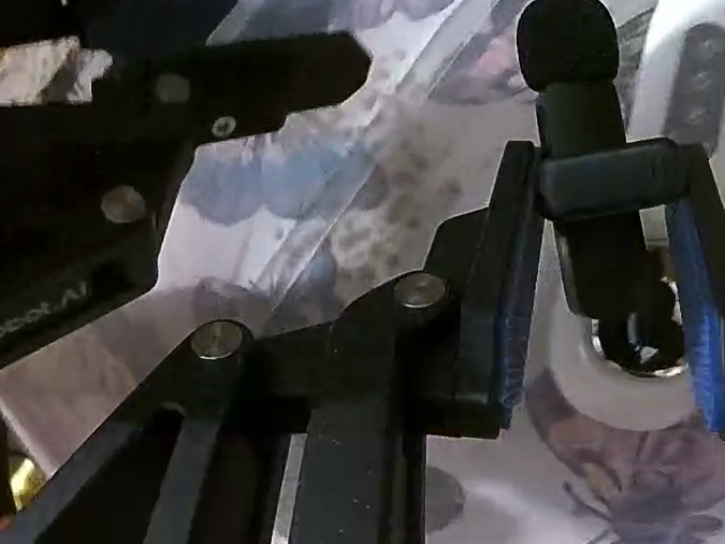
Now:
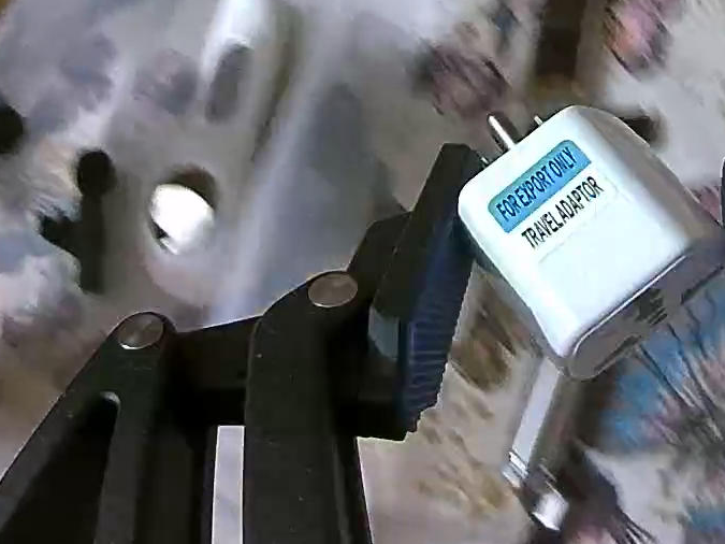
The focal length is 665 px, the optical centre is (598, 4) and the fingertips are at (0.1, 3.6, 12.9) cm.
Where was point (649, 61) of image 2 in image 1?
out of view
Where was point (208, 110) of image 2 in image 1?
[668, 113]
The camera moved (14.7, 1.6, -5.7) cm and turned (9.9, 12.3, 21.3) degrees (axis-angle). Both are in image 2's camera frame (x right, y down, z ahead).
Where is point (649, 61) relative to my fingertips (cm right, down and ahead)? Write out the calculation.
In image 1: out of view, so can't triangulate
Estimated depth ≈ 25.4 cm
Right of the camera = (x − centre x) × depth ÷ focal length = (649 − 598) × 25.4 ÷ 665 = 1.9 cm
Down from the camera = (y − centre y) × depth ÷ focal length = (61 − 4) × 25.4 ÷ 665 = 2.2 cm
Offset = (right, down, depth) − fingertips = (1.9, 2.2, 25.4) − (0.1, 3.6, 12.9) = (1.8, -1.4, 12.5) cm
Between the fingers? no
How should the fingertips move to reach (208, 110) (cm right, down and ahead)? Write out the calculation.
In image 1: (668, 113)
Lens distortion: too large to triangulate
Estimated depth ≈ 21.6 cm
Right of the camera ≈ -14.6 cm
Down from the camera ≈ 4.0 cm
Offset = (right, down, depth) − fingertips = (-14.6, 4.0, 21.6) − (0.1, 3.6, 12.9) = (-14.7, 0.4, 8.7) cm
Between the fingers? no
